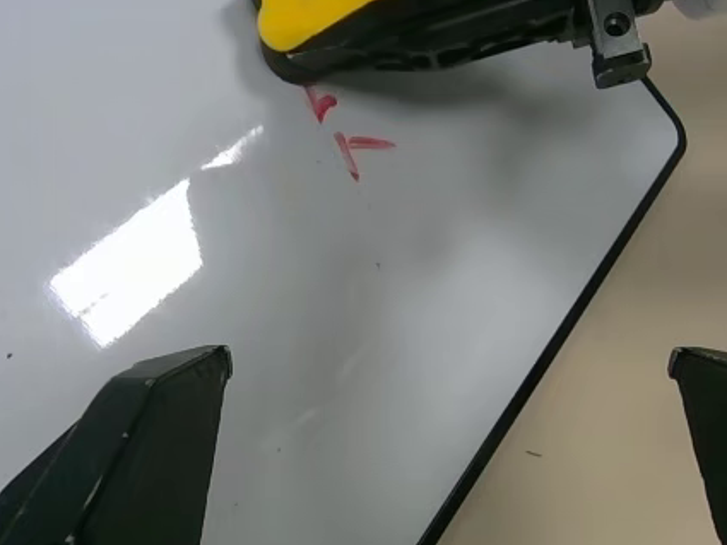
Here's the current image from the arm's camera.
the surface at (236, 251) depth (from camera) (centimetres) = 16.8
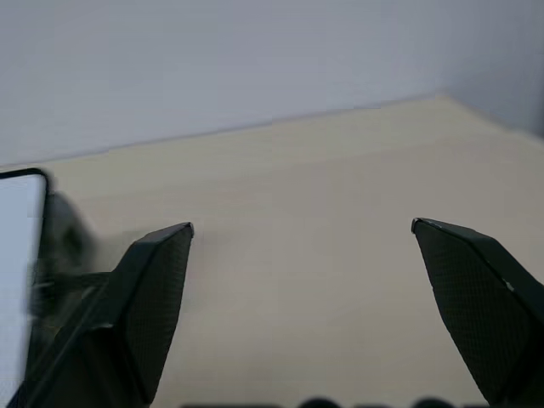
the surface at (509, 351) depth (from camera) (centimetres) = 6.5
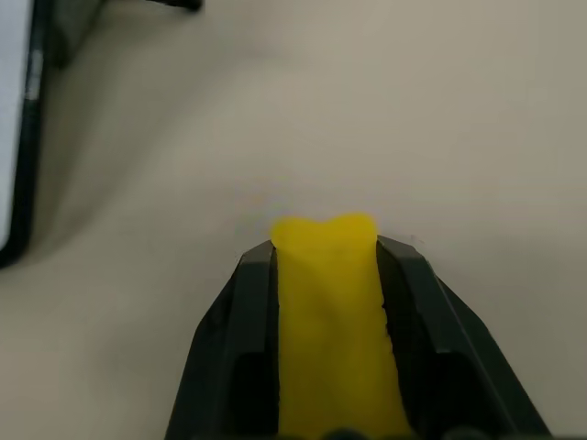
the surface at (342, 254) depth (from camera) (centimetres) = 9.5
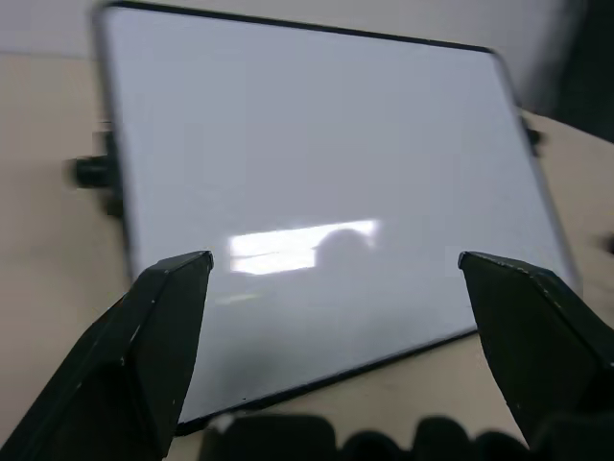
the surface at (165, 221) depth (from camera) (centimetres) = 16.6
